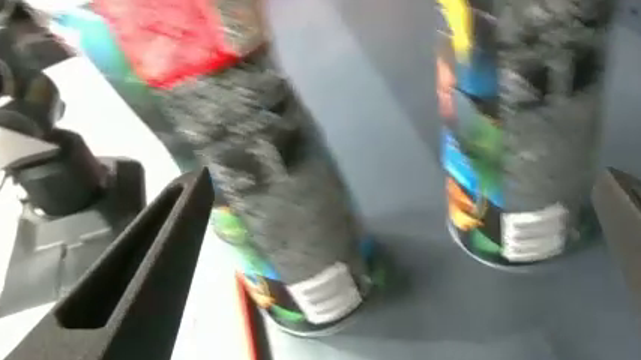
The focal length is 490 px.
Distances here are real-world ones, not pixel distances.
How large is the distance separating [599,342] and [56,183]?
1.762 feet

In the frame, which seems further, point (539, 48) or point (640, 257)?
point (539, 48)

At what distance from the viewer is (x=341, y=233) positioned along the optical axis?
8.37 inches

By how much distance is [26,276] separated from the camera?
0.538 m

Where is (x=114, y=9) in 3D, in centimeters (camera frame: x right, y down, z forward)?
(-5.4, -4.5, 13.7)

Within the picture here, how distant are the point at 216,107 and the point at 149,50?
0.025m

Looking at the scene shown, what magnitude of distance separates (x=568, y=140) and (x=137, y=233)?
0.152 metres

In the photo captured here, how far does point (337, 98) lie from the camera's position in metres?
0.376

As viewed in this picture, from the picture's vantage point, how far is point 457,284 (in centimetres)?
23.9

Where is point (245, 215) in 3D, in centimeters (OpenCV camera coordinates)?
(-2.8, 1.3, 18.7)

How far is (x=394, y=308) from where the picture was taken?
0.792 feet

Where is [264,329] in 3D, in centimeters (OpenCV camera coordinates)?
(-2.9, 7.8, 25.7)

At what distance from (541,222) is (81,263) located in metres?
0.488

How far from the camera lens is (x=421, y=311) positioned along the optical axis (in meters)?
0.236

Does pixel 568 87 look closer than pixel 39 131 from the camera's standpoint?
Yes

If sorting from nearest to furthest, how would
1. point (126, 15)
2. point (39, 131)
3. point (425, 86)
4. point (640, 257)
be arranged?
point (640, 257) → point (126, 15) → point (425, 86) → point (39, 131)

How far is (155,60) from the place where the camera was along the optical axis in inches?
5.73

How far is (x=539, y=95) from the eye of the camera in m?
0.164

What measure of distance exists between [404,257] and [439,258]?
0.061 feet

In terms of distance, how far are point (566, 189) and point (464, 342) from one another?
83 mm

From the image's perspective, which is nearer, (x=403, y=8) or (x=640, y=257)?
(x=640, y=257)

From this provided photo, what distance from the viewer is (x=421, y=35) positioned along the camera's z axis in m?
0.399

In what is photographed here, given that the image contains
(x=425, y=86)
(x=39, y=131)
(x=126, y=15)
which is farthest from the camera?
(x=39, y=131)
